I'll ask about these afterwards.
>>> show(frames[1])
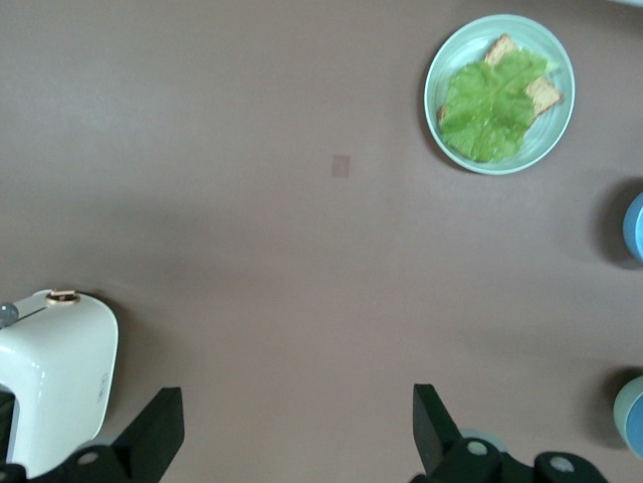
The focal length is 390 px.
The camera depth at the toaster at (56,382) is 17.2 in.
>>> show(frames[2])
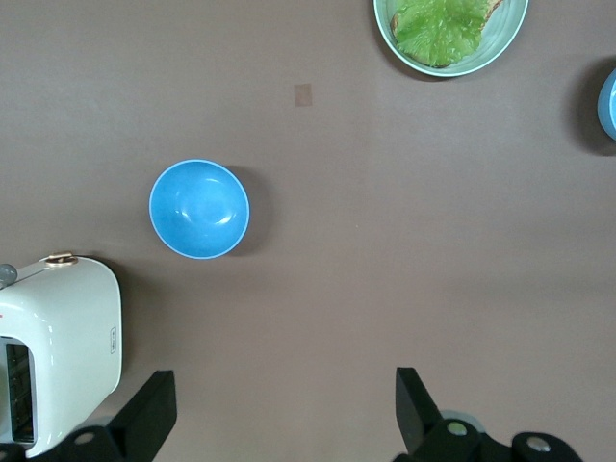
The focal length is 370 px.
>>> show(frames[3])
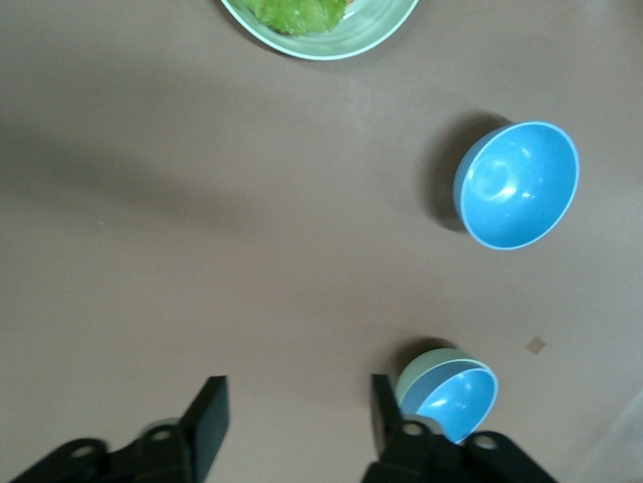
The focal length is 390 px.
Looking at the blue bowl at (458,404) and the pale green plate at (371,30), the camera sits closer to the pale green plate.
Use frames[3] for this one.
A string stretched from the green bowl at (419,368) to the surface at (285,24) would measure 15.8 in.
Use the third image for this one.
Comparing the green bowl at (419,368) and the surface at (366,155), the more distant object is the green bowl at (419,368).
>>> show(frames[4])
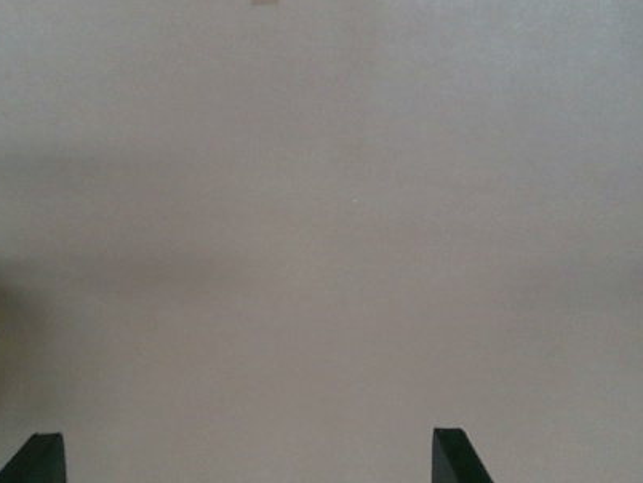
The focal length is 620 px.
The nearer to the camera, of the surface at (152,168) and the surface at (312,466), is the surface at (152,168).
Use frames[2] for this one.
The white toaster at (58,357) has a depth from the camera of 17.3 in.
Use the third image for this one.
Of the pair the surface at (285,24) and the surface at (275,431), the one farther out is the surface at (275,431).
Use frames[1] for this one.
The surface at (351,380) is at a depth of 23.1 in.
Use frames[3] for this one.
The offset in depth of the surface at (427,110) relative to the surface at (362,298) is -2.9 in.
